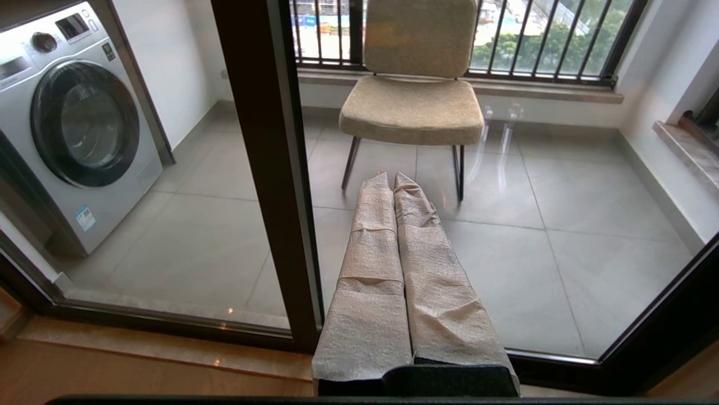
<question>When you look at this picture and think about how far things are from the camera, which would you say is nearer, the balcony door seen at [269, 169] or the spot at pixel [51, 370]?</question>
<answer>The balcony door seen at [269, 169].</answer>
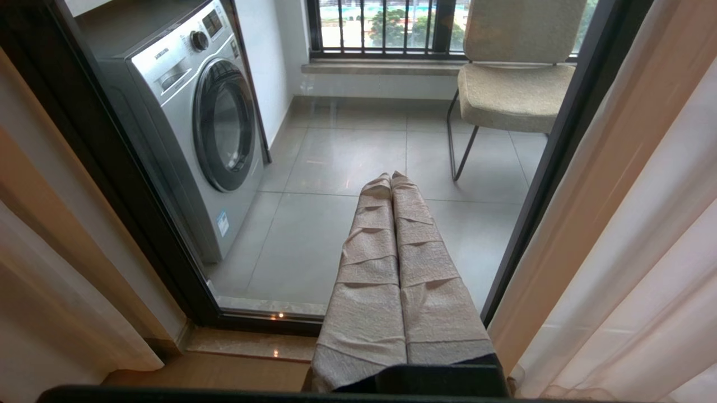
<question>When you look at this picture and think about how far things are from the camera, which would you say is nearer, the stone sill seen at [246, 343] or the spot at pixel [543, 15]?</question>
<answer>The stone sill seen at [246, 343].</answer>
